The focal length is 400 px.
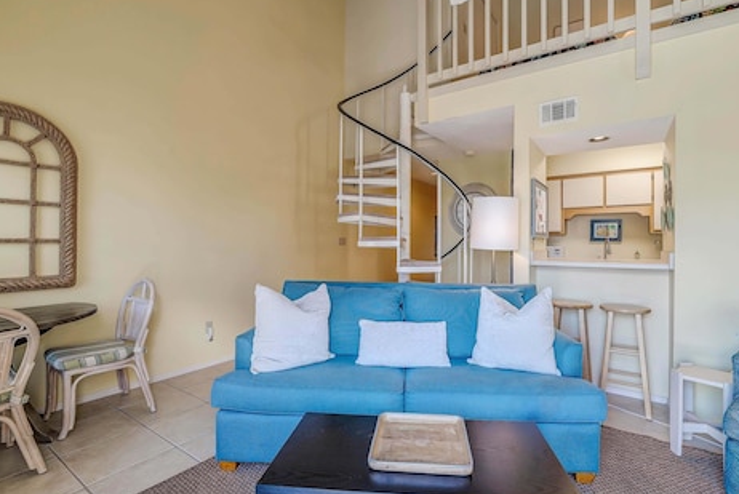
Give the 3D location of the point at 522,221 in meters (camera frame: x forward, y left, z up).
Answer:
(3.34, -1.35, 0.23)

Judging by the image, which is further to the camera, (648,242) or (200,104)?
(648,242)

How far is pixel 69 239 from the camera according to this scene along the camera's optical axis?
9.79ft

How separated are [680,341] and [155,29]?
4.72 m

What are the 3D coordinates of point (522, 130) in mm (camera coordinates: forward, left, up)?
(3302, -1339, 1013)

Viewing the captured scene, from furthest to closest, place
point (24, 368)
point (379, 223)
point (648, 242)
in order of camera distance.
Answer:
1. point (648, 242)
2. point (379, 223)
3. point (24, 368)

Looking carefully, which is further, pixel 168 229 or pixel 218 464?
pixel 168 229

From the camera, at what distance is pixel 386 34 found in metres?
4.92

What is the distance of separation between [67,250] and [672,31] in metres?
4.51

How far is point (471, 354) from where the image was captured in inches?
97.2

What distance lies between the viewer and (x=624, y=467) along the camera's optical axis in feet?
6.48

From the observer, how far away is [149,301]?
115 inches

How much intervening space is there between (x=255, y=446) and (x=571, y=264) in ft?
8.59

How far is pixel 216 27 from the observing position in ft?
12.7

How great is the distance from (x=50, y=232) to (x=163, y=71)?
1574 mm

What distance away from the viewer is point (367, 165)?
13.9 ft

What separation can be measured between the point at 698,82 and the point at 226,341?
14.6ft

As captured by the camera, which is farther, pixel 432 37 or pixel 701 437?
pixel 432 37

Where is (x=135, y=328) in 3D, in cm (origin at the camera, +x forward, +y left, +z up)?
(304, 167, -58)

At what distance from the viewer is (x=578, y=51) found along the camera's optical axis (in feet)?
9.81

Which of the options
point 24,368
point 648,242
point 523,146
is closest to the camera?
point 24,368

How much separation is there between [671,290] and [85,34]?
15.4 feet

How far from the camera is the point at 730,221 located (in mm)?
2378
